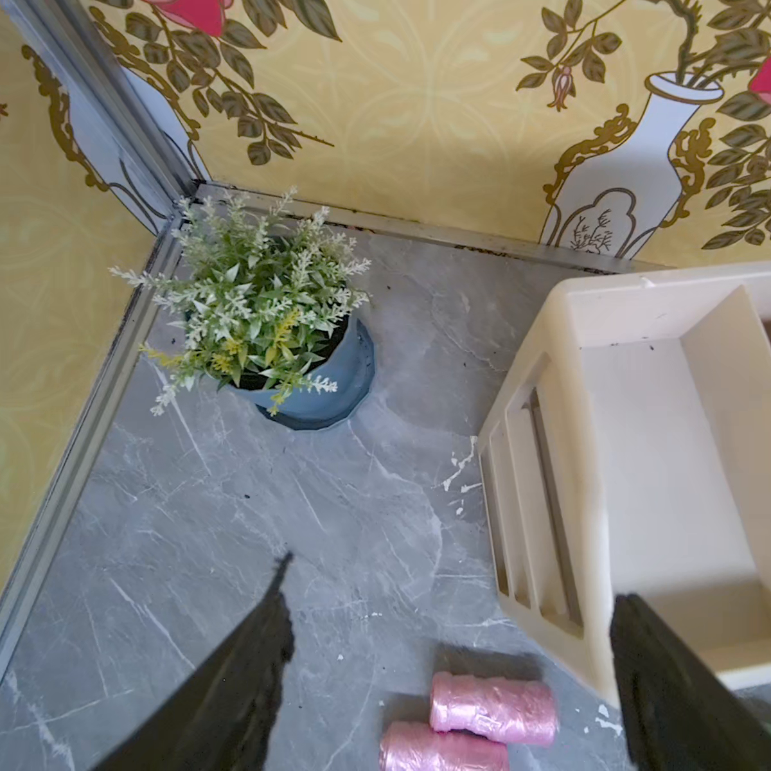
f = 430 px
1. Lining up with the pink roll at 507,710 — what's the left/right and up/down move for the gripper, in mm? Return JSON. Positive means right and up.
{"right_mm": 50, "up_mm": -293}
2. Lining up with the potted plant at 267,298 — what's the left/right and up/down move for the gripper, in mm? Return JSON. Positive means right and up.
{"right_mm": -117, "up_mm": 1}
